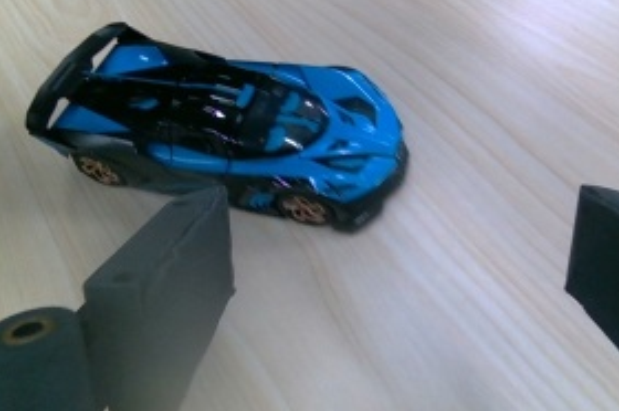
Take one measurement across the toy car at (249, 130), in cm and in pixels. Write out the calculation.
Real span: about 15.4 cm
Opposite edges: (41, 89), (405, 161)
Span in the image = sqrt((405 - 41)^2 + (161 - 89)^2) = 371 px
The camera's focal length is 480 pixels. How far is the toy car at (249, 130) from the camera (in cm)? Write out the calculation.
Distance = focal length * real span / span in the image = 480 * 15.4 / 371 = 19.9 cm
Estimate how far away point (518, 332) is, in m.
0.163
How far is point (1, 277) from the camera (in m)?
0.185
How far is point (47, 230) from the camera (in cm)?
19.7
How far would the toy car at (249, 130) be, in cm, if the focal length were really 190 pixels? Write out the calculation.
Distance = focal length * real span / span in the image = 190 * 15.4 / 371 = 7.9 cm
